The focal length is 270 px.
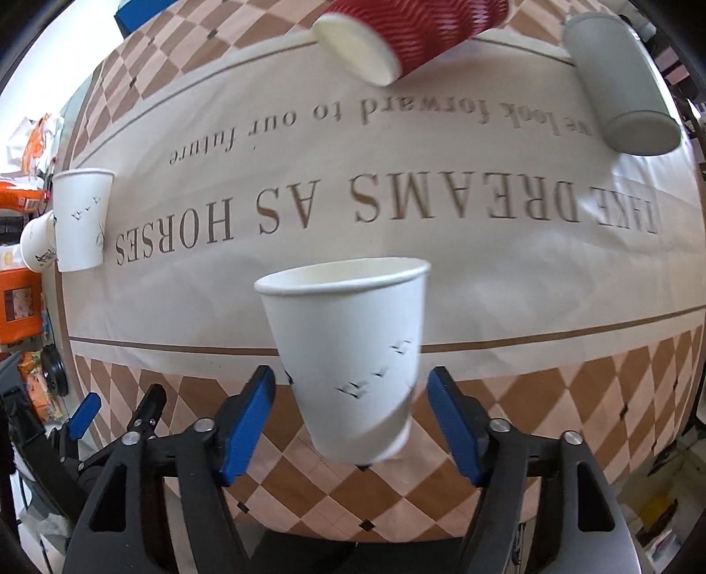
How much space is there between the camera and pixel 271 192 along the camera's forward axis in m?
0.159

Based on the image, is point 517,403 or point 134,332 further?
point 134,332

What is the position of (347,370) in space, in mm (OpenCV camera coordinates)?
(-1, 25, 94)

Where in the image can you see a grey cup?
(622, 84)

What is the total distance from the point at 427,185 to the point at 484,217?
0.129ft

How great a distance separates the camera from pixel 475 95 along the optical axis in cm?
13.1

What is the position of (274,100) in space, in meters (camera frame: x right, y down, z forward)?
(-0.054, -0.142, 0.150)

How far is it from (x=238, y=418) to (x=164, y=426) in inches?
8.30

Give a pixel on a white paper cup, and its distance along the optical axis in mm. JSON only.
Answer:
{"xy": [348, 358], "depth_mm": 93}

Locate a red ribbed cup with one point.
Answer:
[410, 31]

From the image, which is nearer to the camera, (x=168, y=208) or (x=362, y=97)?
(x=362, y=97)

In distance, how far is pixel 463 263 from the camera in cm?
14.8

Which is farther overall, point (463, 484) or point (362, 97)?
point (463, 484)

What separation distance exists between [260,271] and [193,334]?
0.077 m

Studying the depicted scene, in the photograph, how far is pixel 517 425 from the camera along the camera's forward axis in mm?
154

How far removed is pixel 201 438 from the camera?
0.215ft

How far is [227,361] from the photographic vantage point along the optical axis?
0.179 meters

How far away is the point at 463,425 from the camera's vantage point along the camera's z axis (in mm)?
75

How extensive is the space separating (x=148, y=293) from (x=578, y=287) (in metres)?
0.329

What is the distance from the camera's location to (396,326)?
95mm
